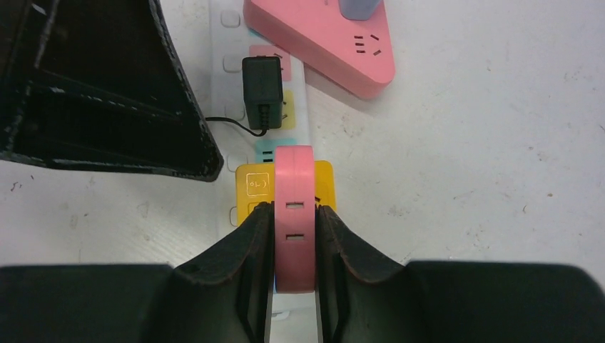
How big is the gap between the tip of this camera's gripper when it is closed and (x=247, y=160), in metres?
0.126

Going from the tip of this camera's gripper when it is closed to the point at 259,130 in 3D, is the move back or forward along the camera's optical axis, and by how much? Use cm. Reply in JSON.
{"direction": "forward", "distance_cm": 11.5}

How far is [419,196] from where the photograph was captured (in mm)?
279

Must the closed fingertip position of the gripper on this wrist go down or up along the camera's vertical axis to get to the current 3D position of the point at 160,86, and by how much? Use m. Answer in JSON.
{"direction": "up", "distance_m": 0.050}

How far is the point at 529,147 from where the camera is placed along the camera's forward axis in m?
0.291

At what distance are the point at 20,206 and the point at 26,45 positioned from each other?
258 millimetres

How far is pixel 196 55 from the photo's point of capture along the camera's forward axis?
0.294 meters

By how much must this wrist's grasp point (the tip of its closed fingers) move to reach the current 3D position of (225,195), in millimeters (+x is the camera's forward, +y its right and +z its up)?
(123, -63, -3)

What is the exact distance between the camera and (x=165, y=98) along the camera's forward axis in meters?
0.119

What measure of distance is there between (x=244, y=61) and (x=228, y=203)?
4.86 inches

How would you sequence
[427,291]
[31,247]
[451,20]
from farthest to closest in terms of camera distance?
1. [451,20]
2. [31,247]
3. [427,291]

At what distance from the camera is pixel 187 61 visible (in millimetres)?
293

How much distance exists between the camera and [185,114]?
0.127 metres

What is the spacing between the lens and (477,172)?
285mm

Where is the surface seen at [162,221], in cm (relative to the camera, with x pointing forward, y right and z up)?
(26.6, -11.9, -4.4)

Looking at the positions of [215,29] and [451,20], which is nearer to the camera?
[215,29]

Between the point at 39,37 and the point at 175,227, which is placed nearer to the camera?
the point at 39,37

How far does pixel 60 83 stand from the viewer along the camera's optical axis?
0.298ft

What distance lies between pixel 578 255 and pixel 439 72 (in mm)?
208

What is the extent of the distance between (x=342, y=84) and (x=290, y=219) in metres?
0.180

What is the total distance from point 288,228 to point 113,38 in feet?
0.292

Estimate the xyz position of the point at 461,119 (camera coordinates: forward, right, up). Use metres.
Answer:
(0.293, 0.153, 0.049)

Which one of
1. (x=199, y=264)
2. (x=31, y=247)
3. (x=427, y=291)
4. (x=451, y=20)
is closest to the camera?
(x=427, y=291)

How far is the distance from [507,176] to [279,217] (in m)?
0.259

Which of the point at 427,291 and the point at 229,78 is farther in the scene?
the point at 229,78

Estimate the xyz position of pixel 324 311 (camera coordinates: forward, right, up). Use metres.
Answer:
(0.106, 0.009, -0.048)

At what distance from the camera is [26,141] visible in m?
0.091
